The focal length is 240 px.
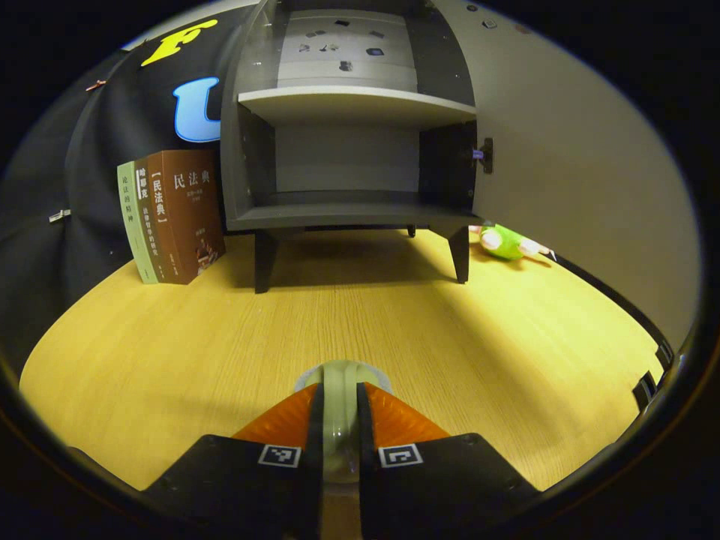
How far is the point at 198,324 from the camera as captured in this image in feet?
0.86

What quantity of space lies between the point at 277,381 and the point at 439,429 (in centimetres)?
17.1

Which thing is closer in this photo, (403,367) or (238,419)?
(238,419)

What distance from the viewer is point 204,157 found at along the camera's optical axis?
13.78 inches

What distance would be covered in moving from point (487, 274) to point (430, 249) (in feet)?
0.49

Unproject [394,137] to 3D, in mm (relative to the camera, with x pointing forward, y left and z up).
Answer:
(486, -90, 355)

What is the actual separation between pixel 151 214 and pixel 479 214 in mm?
534

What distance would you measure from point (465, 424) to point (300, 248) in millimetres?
468

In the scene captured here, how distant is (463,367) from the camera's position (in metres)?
0.22

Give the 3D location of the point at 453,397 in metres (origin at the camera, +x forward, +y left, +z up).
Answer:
(0.185, -0.091, -0.136)

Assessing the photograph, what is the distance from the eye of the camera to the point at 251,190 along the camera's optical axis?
32.4cm

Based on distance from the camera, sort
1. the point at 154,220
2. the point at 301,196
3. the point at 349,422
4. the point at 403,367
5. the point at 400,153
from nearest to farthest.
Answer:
the point at 349,422 < the point at 403,367 < the point at 154,220 < the point at 301,196 < the point at 400,153

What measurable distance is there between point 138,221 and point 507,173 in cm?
59.0

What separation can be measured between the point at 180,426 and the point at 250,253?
0.43 meters

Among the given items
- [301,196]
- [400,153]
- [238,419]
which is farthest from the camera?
[400,153]

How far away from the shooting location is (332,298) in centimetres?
33.6

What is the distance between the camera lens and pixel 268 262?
1.119 ft

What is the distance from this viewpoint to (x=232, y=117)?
210 millimetres

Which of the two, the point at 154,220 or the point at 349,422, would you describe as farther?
the point at 154,220

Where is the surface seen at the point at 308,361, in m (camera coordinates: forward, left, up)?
(0.226, 0.051, -0.107)

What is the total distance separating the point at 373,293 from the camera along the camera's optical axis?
1.159ft

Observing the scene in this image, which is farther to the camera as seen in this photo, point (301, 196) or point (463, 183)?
point (301, 196)

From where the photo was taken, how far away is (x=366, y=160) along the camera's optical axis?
1.660ft
